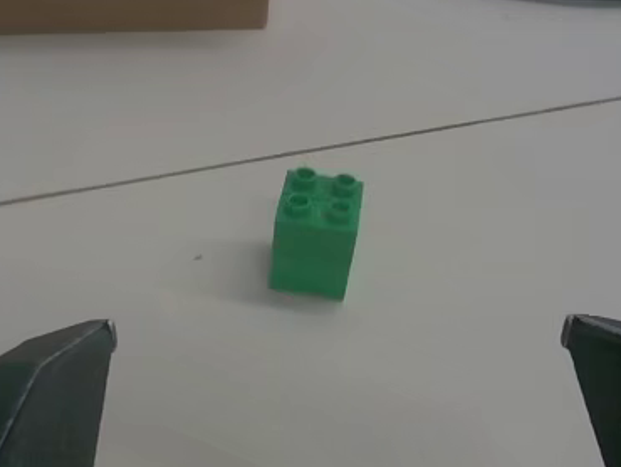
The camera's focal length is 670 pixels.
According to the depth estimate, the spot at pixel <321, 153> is 0.31 m from the camera.
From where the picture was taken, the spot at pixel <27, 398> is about 0.07 m away.
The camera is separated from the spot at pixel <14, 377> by 0.07 m.
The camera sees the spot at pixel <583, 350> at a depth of 0.10 m.
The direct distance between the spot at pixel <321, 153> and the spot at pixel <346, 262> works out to 0.09 m.
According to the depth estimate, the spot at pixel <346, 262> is 0.24 m from the camera.
